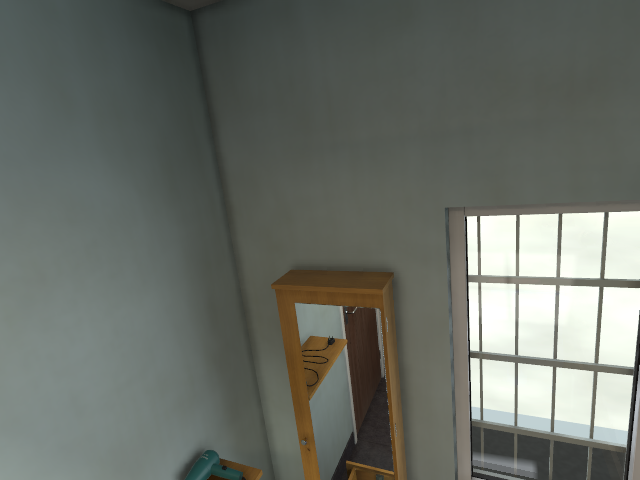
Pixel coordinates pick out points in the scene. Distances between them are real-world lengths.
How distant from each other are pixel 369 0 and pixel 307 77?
0.279 m

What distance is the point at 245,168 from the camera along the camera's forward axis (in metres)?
1.414

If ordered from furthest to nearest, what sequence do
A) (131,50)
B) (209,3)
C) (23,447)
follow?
1. (209,3)
2. (131,50)
3. (23,447)

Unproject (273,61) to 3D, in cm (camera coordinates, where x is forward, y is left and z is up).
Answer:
(125.9, 15.3, 58.8)

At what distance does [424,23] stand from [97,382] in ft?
4.301

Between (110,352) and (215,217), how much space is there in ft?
1.927

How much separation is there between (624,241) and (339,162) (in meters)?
2.299

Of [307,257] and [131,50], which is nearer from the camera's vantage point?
[131,50]

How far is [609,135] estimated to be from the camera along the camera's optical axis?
0.966 m

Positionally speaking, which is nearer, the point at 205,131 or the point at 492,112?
the point at 492,112

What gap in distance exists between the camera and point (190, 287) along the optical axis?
1.318 metres

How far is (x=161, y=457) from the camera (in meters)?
1.197

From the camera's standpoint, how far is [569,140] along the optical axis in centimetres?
100.1

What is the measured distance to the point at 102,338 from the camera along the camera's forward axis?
101.9 cm

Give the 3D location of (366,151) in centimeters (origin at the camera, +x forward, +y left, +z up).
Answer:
(121.9, -14.8, 28.3)

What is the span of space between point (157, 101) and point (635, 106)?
51.48 inches

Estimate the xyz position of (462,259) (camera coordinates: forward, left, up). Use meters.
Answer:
(1.278, -0.477, -0.065)

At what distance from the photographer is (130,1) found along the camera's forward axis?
1106 mm

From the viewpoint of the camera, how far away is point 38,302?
2.872 feet

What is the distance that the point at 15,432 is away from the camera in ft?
2.727

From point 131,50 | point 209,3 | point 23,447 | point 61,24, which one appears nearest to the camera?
point 23,447

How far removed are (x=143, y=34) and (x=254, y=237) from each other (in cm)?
74.7
